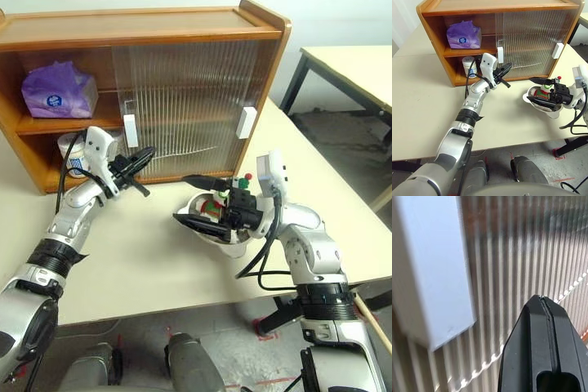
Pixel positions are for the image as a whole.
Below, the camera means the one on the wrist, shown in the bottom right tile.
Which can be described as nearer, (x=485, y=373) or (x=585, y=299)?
(x=485, y=373)

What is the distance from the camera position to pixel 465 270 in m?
0.094

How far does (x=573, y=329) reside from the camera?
3.12 inches

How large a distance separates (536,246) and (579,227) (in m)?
0.055

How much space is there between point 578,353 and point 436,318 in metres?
0.047

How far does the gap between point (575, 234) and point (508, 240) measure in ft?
0.251

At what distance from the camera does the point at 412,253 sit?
0.260 feet

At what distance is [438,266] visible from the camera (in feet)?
0.283

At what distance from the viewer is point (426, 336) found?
91 millimetres

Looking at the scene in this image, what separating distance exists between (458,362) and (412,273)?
0.064 metres

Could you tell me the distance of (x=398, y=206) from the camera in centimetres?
7.3

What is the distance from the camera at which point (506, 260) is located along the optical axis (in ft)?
0.458

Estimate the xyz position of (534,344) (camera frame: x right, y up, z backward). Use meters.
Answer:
(0.013, -0.014, -0.074)

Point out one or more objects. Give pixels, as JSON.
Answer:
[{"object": "ribbed door", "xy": [542, 210]}]

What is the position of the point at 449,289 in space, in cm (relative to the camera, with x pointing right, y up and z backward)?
(-1.3, 0.2, -9.2)

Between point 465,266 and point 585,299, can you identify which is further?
point 585,299

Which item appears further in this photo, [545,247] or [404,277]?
[545,247]

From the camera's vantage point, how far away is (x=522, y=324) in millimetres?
84
